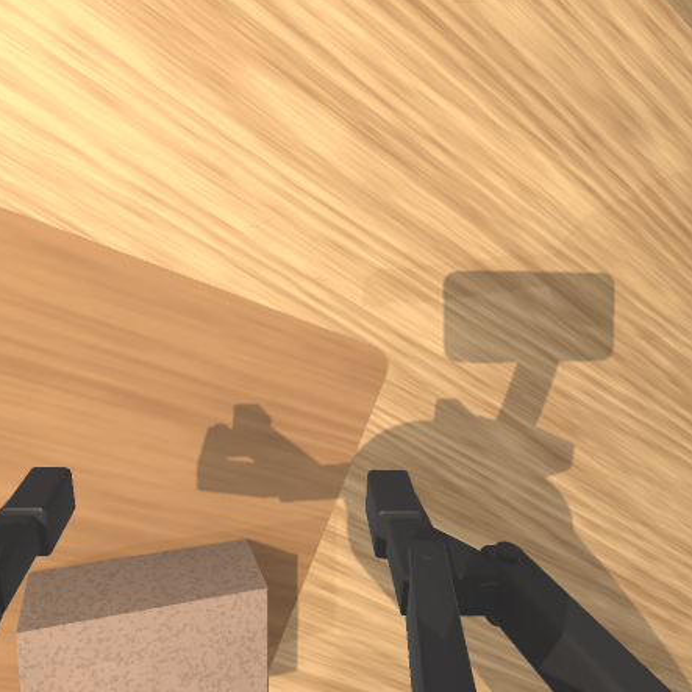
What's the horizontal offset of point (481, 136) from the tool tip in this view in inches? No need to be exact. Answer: right: 5
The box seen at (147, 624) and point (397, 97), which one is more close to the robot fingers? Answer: box seen at (147, 624)
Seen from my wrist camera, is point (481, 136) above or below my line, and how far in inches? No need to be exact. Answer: up: 3
